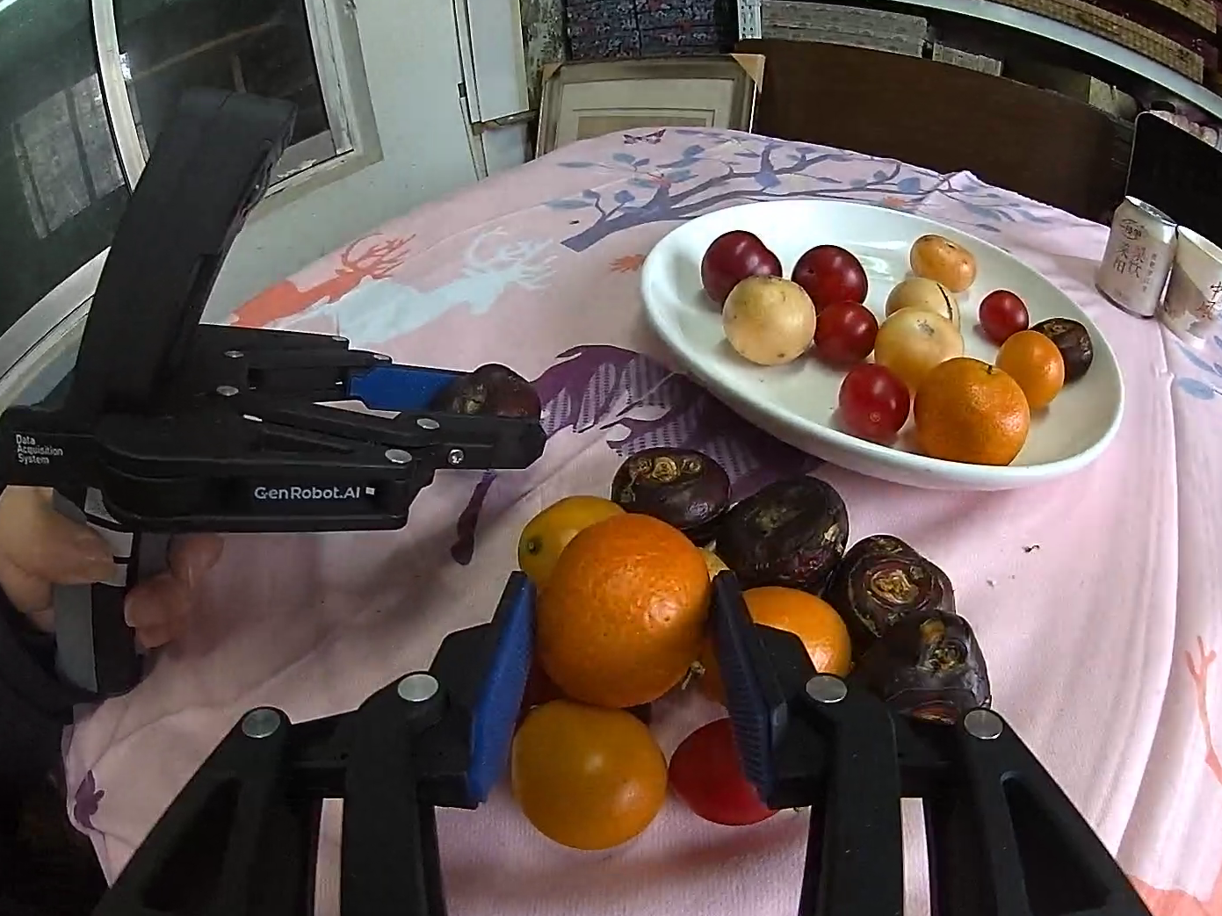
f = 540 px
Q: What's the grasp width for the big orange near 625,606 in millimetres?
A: About 37 millimetres.
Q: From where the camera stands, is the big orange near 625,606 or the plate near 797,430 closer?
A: The big orange.
